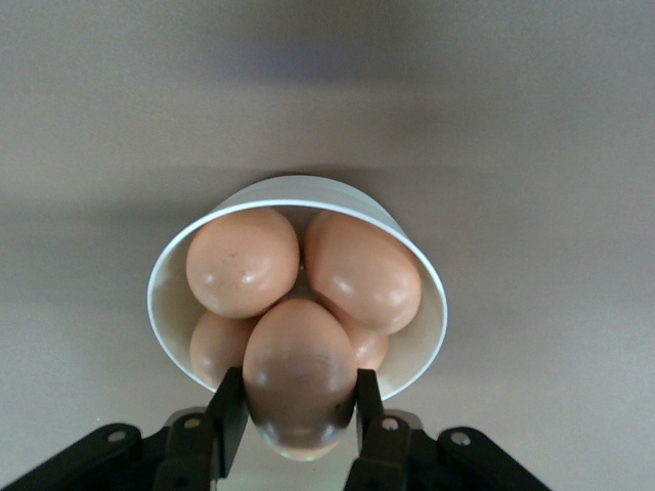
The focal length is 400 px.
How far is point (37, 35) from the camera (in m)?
0.143
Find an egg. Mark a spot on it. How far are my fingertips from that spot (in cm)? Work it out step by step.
Where the fingertips would meet: at (304, 391), depth ≈ 16.4 cm
Egg: at (299, 370), depth ≈ 13.3 cm
Forward = object depth - fingertip depth = 13.3 - 16.4 = -3.1 cm
Right of the fingertips ≈ 0.0 cm
Down from the fingertips ≈ -1.8 cm
Total distance = √(forward² + right² + down²) = √((-3.1)² + 0.0² + (-1.8)²) = 3.6 cm
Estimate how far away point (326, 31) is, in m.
0.142
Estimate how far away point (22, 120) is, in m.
0.161
